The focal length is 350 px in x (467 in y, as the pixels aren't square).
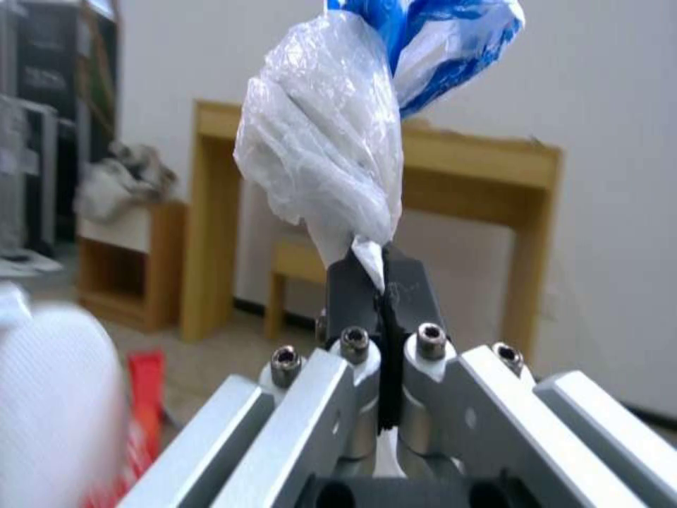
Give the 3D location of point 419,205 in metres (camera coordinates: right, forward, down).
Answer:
(0.353, 1.504, -0.158)

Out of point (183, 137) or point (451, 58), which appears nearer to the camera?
point (451, 58)

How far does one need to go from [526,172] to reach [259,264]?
1.311 m

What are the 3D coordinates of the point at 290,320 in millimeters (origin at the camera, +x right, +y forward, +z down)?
(-257, 1821, 266)

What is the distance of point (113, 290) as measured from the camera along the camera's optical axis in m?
1.637

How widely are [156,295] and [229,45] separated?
0.995 meters

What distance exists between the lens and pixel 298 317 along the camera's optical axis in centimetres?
181.8

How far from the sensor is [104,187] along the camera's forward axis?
1.511 meters

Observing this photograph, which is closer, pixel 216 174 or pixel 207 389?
pixel 207 389

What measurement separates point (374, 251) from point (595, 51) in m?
1.790

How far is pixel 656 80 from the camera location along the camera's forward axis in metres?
1.371

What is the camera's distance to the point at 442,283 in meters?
1.633

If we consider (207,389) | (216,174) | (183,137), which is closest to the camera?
(207,389)

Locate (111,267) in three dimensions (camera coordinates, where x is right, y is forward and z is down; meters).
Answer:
(-1.089, 1.634, 0.051)

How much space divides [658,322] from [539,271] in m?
0.751

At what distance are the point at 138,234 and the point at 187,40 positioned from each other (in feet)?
2.744

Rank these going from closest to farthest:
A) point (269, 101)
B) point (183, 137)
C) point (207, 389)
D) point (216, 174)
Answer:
point (269, 101) < point (207, 389) < point (216, 174) < point (183, 137)

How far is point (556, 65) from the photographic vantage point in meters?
1.459

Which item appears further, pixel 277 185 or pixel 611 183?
pixel 611 183

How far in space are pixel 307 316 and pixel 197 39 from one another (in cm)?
123.0

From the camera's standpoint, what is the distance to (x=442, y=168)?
1.229 m

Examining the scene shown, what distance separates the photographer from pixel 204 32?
1.777 meters

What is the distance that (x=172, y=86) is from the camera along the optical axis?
6.074 ft
